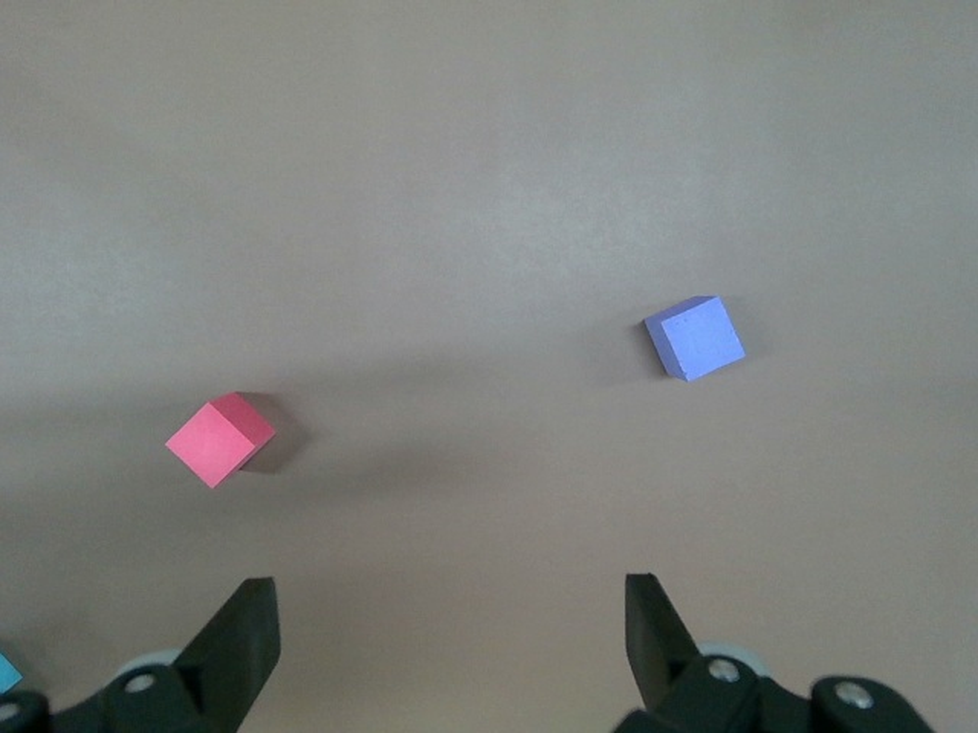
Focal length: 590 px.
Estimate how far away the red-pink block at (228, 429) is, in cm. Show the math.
Actual size ≈ 7.6 cm
Edge pixels: (190, 468), (251, 407)
Apparent size = sqrt((251 - 190)^2 + (468 - 407)^2) = 86 px
Distance from the camera = focal length * actual size / apparent size = 590 * 7.6 / 86 = 52.1 cm
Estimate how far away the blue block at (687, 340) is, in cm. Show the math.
Actual size ≈ 7.2 cm
Edge pixels: (658, 354), (731, 321)
Apparent size = sqrt((731 - 658)^2 + (354 - 321)^2) = 80 px
Distance from the camera = focal length * actual size / apparent size = 590 * 7.2 / 80 = 53.1 cm
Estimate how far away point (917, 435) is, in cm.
60.6
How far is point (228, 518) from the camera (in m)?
0.612
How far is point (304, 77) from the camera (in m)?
0.550
